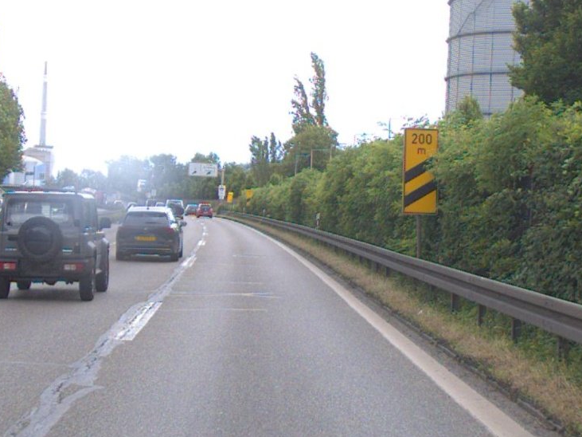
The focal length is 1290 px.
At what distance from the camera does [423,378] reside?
478 inches

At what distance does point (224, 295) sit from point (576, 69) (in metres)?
11.3

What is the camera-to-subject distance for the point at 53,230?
19.7 m

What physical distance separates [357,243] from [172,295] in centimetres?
1117

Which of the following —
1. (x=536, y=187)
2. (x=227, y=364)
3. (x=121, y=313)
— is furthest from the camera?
(x=121, y=313)

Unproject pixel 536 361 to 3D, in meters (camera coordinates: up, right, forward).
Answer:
(-1.29, 2.32, 12.18)

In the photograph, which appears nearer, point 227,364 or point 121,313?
point 227,364

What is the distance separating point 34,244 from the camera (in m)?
19.6

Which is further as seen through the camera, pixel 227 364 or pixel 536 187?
pixel 536 187

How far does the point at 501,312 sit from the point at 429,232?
906 centimetres

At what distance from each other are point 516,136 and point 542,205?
183 cm

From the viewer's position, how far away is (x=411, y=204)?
23.4 metres

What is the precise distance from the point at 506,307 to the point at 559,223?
174cm

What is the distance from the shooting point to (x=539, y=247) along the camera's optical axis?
15980 mm

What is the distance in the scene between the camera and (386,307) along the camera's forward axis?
67.6ft

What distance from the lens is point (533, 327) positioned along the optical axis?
47.3 feet

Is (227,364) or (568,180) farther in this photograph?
(568,180)

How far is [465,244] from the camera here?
2028 cm

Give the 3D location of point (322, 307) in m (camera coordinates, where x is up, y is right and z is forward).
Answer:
(-1.34, 0.50, 20.43)

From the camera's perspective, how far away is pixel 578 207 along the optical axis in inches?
544

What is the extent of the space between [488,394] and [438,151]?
1271 centimetres

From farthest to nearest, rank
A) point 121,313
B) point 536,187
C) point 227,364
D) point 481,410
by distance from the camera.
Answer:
point 121,313
point 536,187
point 227,364
point 481,410

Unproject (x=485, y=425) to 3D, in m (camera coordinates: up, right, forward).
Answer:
(-1.45, 1.43, 9.51)
